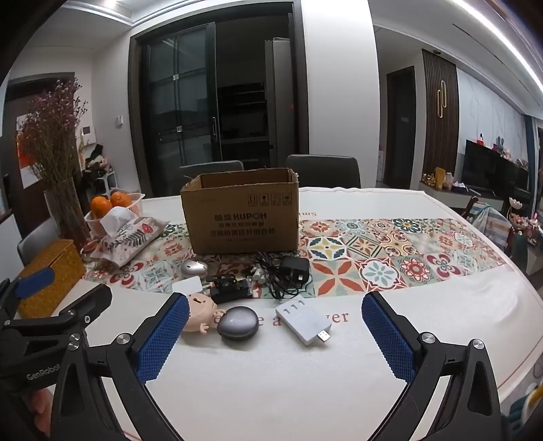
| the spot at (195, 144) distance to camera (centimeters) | 159.6 |
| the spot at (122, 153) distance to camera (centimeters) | 149.0 |
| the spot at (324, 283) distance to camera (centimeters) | 35.6 |
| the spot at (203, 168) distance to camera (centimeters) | 89.3 |
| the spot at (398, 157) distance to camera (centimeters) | 289.7 |
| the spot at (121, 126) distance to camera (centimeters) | 136.1 |
